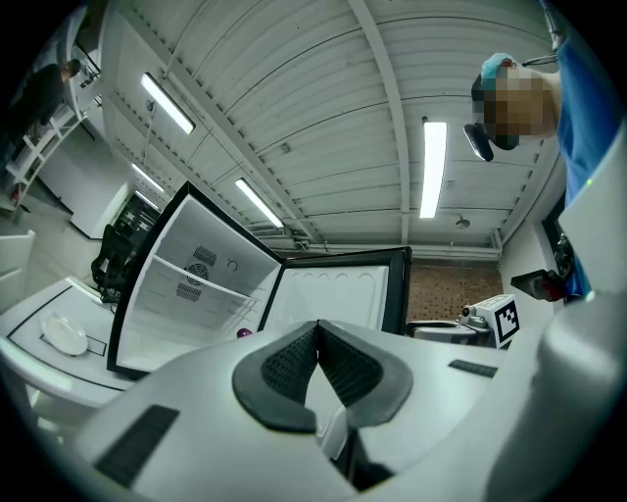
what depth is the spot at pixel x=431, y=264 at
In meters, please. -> 2.481 meters
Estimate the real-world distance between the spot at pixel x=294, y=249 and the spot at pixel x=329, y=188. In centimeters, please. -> 211.3 centimeters
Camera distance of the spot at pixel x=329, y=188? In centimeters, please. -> 224.1 centimeters
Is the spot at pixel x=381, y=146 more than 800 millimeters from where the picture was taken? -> yes
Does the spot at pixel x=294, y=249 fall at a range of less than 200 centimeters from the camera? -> no
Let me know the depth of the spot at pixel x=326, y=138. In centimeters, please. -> 153.0 centimeters
